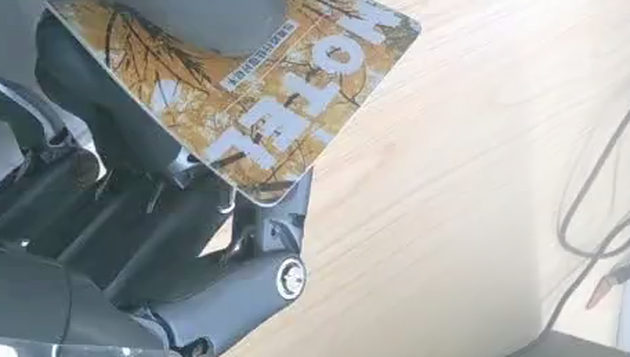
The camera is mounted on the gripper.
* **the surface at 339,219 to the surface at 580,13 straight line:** 19.8 centimeters.
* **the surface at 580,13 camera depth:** 35.9 centimeters.
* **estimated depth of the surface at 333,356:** 32.7 centimeters.
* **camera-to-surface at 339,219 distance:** 29.0 centimeters.
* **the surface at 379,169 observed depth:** 29.7 centimeters.
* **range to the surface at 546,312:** 47.1 centimeters.
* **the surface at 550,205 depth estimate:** 42.3 centimeters.
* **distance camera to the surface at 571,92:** 38.7 centimeters.
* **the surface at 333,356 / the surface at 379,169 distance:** 10.6 centimeters.
